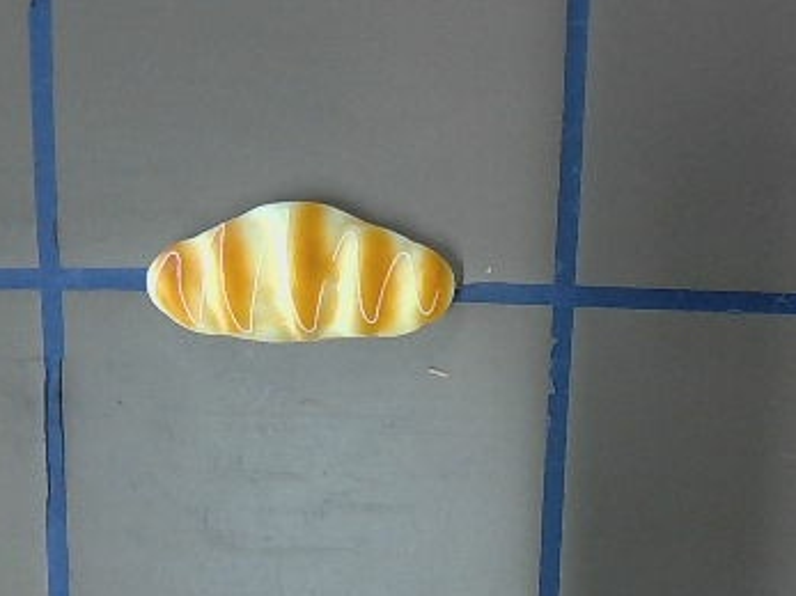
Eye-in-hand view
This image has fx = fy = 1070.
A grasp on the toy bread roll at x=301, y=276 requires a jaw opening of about 63 millimeters.
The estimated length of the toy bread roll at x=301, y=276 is 139 millimeters.
